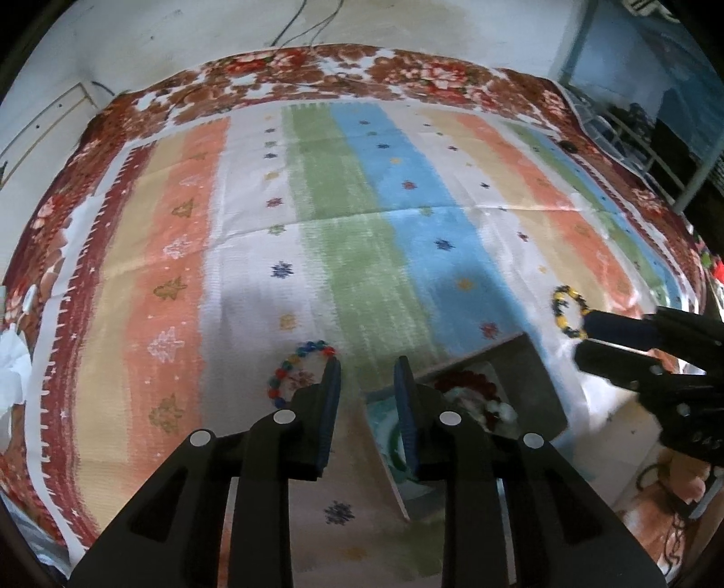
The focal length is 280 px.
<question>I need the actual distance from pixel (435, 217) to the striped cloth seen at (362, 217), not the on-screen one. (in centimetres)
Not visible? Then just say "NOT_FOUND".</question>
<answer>10 cm</answer>
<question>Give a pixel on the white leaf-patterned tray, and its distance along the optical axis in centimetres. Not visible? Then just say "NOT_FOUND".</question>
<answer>NOT_FOUND</answer>
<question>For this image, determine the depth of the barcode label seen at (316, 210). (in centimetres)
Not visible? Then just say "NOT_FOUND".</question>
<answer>NOT_FOUND</answer>
